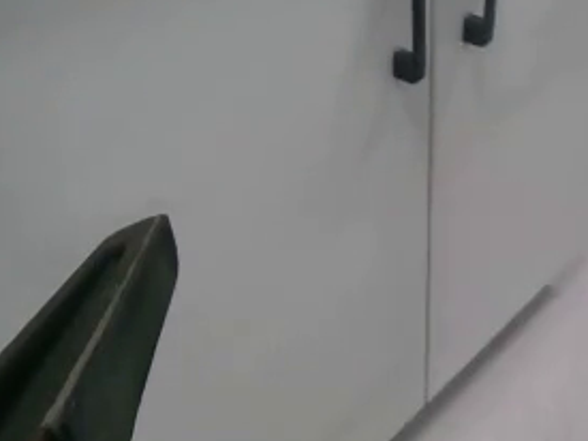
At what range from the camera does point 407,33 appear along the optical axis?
1.719ft

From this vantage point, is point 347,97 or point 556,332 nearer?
point 347,97

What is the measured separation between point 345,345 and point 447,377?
0.906 feet

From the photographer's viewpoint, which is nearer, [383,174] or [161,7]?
[161,7]

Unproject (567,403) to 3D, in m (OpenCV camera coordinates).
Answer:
(0.386, 0.258, 0.939)

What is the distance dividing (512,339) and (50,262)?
79.8 centimetres

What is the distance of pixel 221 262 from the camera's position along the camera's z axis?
0.49 meters

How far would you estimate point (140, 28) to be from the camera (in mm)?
376

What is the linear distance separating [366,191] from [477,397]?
514mm

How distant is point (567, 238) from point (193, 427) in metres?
0.62

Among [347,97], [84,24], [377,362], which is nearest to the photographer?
[84,24]

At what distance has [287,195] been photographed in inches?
20.18

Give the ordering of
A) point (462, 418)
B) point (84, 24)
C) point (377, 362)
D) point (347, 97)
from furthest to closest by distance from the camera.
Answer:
point (462, 418) > point (377, 362) > point (347, 97) > point (84, 24)

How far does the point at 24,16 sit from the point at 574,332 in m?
0.92

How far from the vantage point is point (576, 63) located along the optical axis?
731mm

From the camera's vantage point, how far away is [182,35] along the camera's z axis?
394 mm

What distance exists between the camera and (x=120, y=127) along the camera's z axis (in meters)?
0.39

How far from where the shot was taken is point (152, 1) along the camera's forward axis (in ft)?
1.23

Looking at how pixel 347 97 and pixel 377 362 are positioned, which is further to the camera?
pixel 377 362

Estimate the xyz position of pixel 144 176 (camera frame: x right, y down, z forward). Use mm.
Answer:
(-84, -24, 419)

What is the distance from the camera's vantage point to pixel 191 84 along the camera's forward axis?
413 millimetres

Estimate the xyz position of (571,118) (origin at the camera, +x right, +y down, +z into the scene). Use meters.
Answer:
(0.319, -0.117, 0.781)

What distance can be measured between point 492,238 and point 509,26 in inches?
10.19
